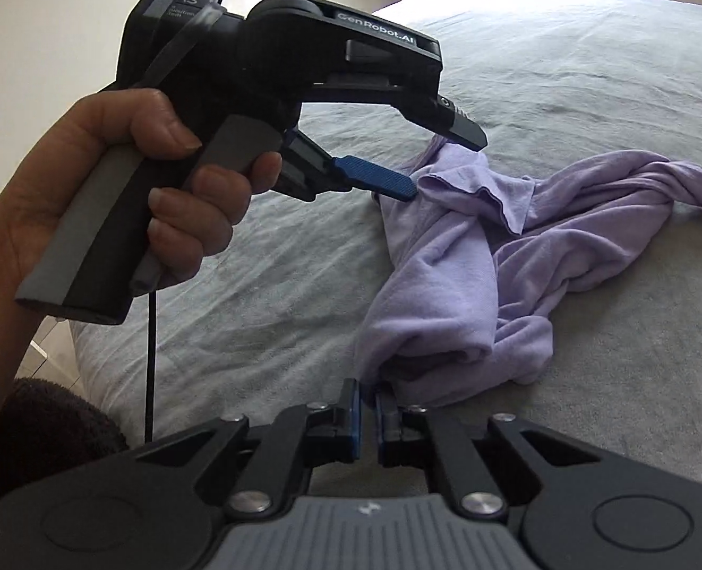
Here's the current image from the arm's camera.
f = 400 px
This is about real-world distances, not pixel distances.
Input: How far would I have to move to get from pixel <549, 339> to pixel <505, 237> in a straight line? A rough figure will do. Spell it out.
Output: eight centimetres
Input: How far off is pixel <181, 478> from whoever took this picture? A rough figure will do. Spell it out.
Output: six centimetres
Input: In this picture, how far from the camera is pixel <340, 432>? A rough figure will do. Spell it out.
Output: nine centimetres
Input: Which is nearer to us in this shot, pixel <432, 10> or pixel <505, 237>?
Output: pixel <505, 237>
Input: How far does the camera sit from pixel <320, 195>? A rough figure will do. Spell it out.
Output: thirty-four centimetres
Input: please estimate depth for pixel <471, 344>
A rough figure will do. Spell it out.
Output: fourteen centimetres
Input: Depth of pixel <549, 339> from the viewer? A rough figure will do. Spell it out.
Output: fifteen centimetres
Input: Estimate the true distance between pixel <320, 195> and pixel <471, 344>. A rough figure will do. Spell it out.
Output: twenty-four centimetres
